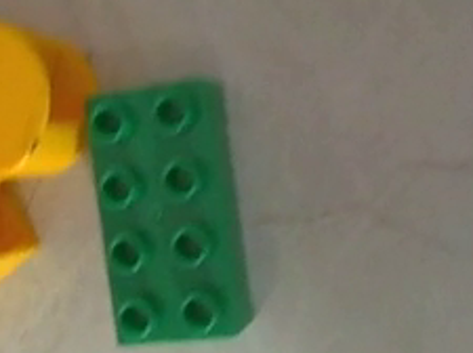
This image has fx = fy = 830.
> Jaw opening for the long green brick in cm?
3.3 cm
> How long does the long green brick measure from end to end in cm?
6.2 cm
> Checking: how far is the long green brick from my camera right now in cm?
19.9 cm
